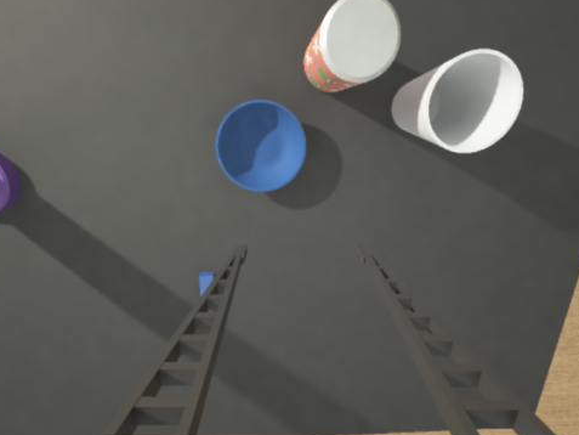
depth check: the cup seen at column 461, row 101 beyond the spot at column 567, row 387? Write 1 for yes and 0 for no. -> 0
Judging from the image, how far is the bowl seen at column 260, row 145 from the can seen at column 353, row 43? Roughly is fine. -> Roughly 170 mm
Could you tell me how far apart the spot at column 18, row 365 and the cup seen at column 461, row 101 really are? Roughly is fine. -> Roughly 739 mm
